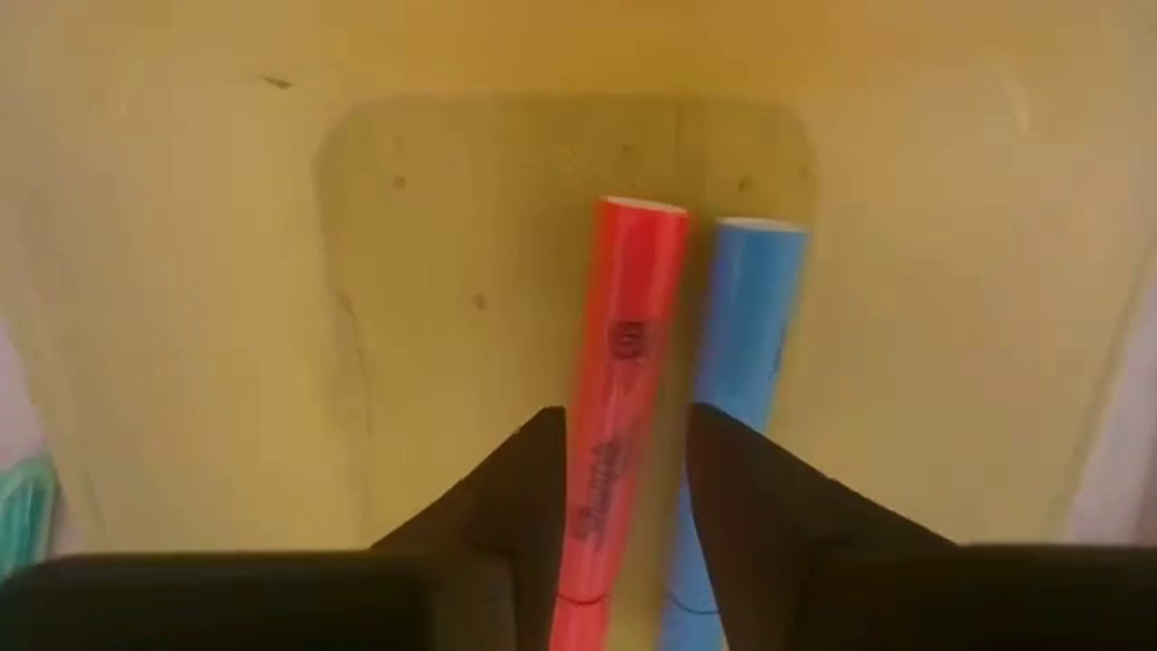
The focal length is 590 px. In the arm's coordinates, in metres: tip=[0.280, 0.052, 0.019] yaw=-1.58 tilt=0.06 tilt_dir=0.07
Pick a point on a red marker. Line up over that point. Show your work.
Red marker: at (620, 344)
Spot straight below the gripper: (626, 401)
Error right in the picture ≈ -0.002 m
Error up in the picture ≈ 0.012 m
Picture right, in the arm's axes = (cos(yaw), sin(yaw)) = (cos(-1.58), sin(-1.58)) = (-0.009, -1.000)
Picture up, in the arm's axes = (-sin(yaw), cos(yaw)) = (1.000, -0.009)
Move = error right · picture right + error up · picture up = -0.002 · (-0.009, -1.000) + 0.012 · (1.000, -0.009) = (0.012, 0.002) m
New position = tip + move = (0.280, 0.052) + (0.012, 0.002) = (0.292, 0.054) m
Distance to move = √(0.012² + 0.002²) = 0.012 m
Already lined up (within 0.02 m)? 0.012 < 0.02, so yes
